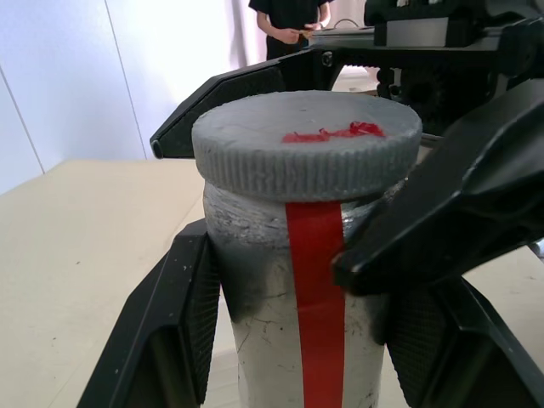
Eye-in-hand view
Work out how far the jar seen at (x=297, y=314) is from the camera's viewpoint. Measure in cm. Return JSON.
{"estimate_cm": 6.9}
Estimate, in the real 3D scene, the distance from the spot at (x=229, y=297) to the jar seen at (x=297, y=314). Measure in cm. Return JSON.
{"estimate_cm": 1.9}
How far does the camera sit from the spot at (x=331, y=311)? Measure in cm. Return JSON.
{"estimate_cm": 6.8}
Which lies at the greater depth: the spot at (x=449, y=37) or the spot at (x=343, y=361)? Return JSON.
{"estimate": "spot at (x=449, y=37)"}
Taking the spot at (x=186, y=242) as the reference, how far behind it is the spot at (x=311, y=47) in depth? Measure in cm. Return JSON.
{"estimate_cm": 4.9}
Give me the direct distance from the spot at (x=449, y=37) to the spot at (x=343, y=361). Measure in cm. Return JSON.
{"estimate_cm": 9.3}
